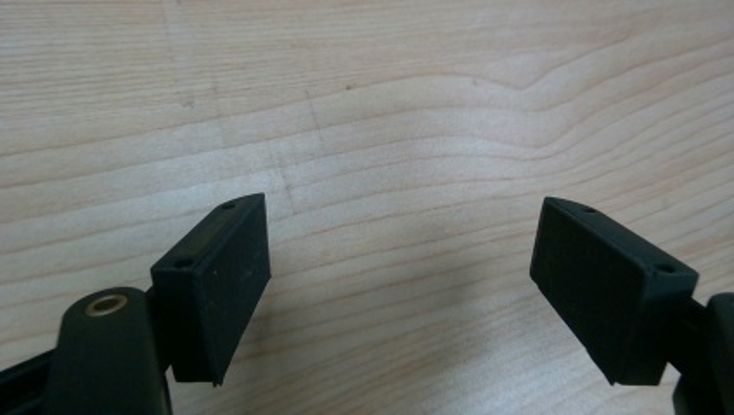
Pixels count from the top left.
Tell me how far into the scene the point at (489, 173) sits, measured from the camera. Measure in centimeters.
It's about 13.2 centimeters away.
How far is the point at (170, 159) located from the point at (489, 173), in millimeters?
About 106 millimeters, straight-line.
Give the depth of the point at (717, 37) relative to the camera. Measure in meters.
I'd estimate 0.165 meters.
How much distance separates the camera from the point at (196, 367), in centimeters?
6.7 centimeters from the camera.
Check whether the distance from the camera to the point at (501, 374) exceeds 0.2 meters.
No
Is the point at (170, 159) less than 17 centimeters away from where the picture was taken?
Yes
